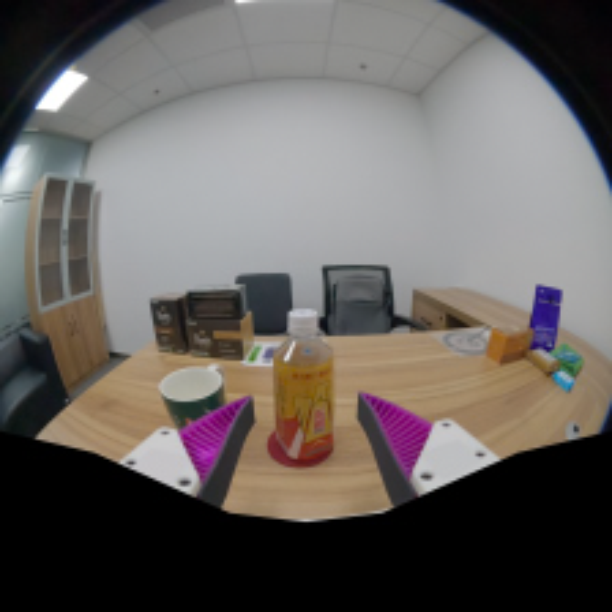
Prompt: Is the orange box @ x=506, y=345 positioned on the right or on the left of the mug, as seen in the image?
Response: right

Prompt: Toward the bottle: must the mug shift left or right in the frame?
Response: right

Prompt: Measured from the camera, is the bottle closer or farther than the orange box @ x=506, y=345?
Response: closer

